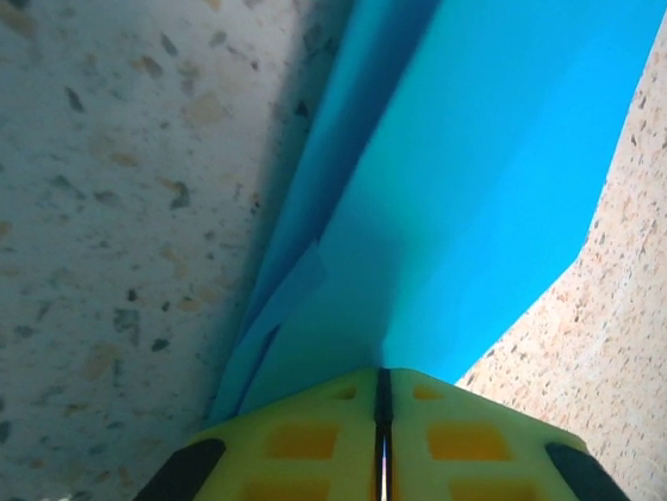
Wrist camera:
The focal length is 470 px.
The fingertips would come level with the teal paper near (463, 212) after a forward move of 0.6 inches.
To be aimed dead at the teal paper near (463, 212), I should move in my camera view up.
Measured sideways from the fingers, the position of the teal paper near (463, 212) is 0.6 inches right.
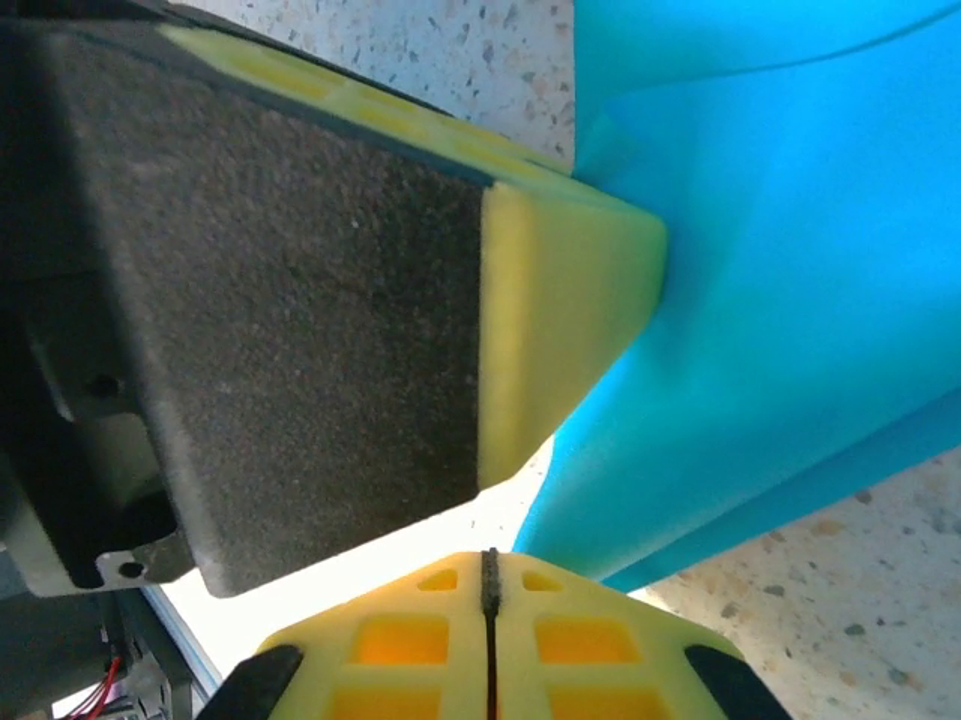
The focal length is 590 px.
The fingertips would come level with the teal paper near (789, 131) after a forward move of 0.3 inches.
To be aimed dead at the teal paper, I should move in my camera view up.
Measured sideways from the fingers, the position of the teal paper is 1.4 inches right.
